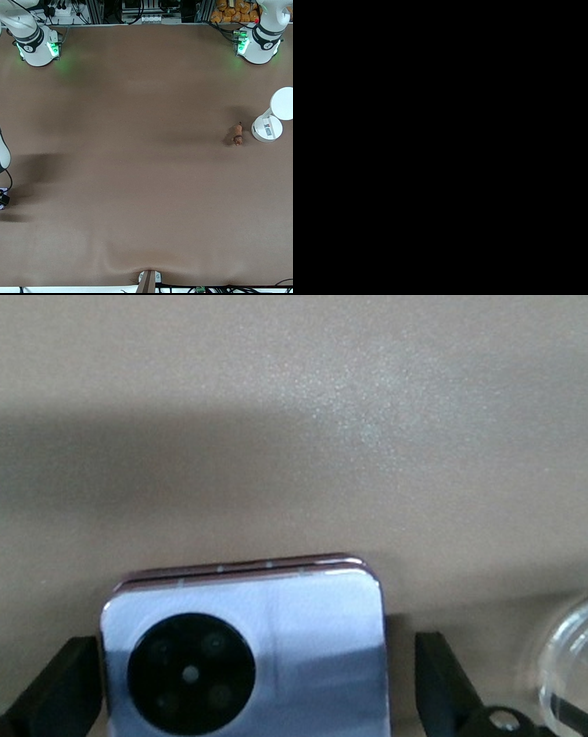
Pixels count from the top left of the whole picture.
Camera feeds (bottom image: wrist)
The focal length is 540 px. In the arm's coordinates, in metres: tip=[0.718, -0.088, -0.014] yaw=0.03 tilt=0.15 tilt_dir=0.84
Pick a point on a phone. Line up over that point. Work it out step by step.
Phone: pixel (261, 670)
Going straight down, the gripper lands at: (257, 644)
Offset right in the picture: about -0.001 m
Offset up in the picture: about 0.002 m
Picture right, in the arm's axes = (cos(yaw), sin(yaw)) = (cos(0.03), sin(0.03)) = (1.000, 0.030)
Picture up, in the arm's axes = (-sin(yaw), cos(yaw)) = (-0.030, 1.000)
Move = offset right * picture right + offset up * picture up = -0.001 * (1.000, 0.030) + 0.002 * (-0.030, 1.000) = (-0.001, 0.002) m
Goal = tip + move = (0.718, -0.088) + (-0.001, 0.002) = (0.717, -0.086) m
Length of the move = sqrt((-0.001)^2 + 0.002^2) = 0.002 m
Lined up already (within 0.02 m)? 0.002 < 0.02, so yes
